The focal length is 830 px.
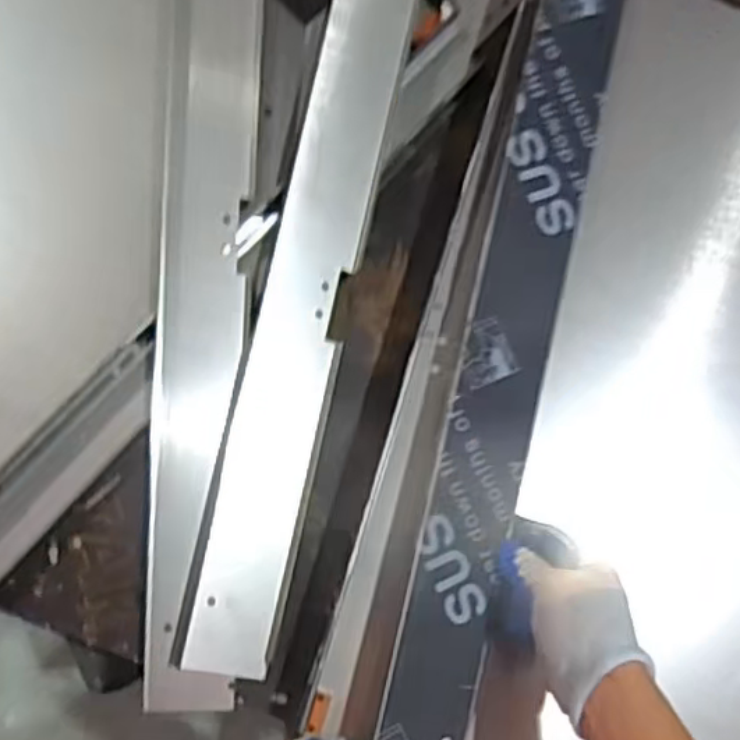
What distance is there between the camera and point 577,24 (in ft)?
2.266

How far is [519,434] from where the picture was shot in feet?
2.007

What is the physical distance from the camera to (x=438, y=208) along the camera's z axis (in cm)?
75.0

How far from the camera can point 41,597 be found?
66.0 centimetres

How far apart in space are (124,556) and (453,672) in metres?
0.283

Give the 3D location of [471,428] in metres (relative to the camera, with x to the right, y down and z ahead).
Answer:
(0.076, 0.045, 0.608)

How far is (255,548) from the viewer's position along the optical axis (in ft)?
2.153

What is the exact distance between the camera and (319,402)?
0.697 metres

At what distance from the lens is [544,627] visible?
508 mm

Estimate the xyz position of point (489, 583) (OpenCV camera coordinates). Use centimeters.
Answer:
(8.7, 15.5, 58.3)

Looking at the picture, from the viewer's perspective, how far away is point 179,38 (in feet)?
2.360

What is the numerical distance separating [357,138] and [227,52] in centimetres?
11.4

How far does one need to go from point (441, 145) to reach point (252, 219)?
6.83 inches

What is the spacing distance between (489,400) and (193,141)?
305mm

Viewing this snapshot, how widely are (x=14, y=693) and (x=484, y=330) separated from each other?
1084mm

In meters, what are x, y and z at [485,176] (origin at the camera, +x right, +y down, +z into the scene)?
(0.093, -0.142, 0.680)

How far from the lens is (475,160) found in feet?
2.247
